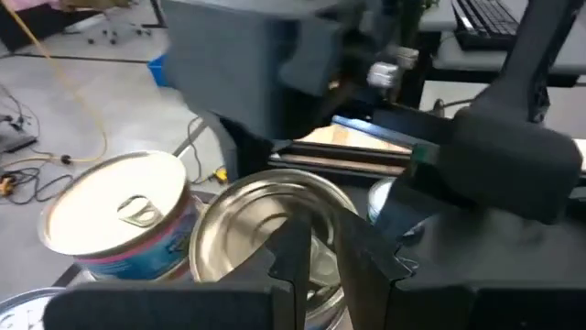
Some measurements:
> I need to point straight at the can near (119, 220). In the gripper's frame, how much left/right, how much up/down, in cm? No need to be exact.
11 cm left; 3 cm down.
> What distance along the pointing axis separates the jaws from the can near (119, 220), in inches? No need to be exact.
Roughly 2 in.
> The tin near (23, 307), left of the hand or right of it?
Left.
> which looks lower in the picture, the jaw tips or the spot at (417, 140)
The jaw tips.
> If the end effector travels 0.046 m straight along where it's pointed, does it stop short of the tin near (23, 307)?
Nope.
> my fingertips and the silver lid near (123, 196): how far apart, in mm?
Roughly 143 mm.
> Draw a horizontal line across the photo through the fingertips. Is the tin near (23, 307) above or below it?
Below.
